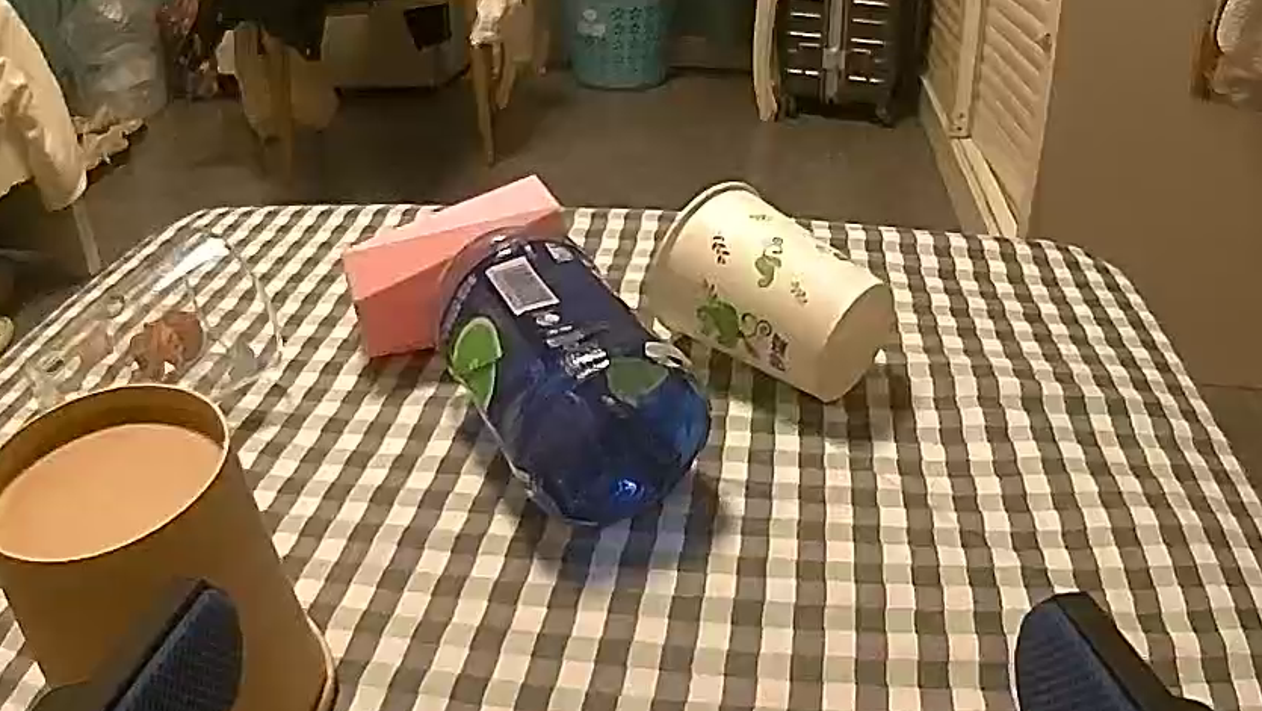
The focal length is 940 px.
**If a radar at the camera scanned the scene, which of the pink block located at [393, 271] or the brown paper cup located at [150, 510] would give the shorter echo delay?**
the brown paper cup

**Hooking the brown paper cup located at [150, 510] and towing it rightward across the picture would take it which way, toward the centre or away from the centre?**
toward the centre

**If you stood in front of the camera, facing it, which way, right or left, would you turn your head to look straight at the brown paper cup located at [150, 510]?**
right

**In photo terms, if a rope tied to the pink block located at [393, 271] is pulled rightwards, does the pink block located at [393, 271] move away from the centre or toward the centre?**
toward the centre

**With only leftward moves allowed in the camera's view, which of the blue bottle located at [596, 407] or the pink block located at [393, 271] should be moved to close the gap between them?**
the blue bottle

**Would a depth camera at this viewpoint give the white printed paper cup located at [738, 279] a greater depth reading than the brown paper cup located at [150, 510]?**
yes

